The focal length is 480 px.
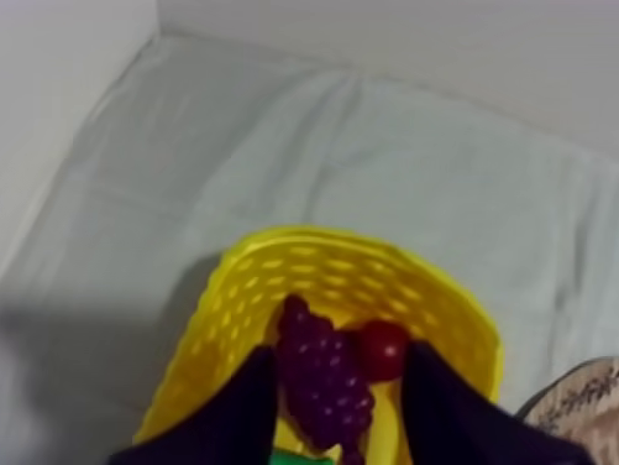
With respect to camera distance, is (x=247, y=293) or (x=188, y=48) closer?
(x=247, y=293)

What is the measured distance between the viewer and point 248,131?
460 millimetres

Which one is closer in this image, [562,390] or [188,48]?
[562,390]

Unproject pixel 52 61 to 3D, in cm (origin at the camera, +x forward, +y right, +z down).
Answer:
(37.2, -23.6, -15.6)

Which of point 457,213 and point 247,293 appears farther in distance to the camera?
point 457,213

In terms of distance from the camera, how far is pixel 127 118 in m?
0.459

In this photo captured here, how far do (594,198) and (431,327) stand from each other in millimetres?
271

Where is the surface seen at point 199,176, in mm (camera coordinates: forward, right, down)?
(434, -102, -52)

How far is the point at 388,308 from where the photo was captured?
0.344 metres

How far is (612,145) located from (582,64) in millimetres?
117

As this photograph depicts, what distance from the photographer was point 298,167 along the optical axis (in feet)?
1.468

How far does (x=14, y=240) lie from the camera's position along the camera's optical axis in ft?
1.275

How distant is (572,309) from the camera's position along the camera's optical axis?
392 mm

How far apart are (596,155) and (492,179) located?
0.504 feet

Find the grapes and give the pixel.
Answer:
(323, 377)

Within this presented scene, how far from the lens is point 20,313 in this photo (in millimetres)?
363

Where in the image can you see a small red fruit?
(382, 349)

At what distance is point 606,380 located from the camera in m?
0.353

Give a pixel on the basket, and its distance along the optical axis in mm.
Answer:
[225,309], 299 mm

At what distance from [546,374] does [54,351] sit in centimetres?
41.9
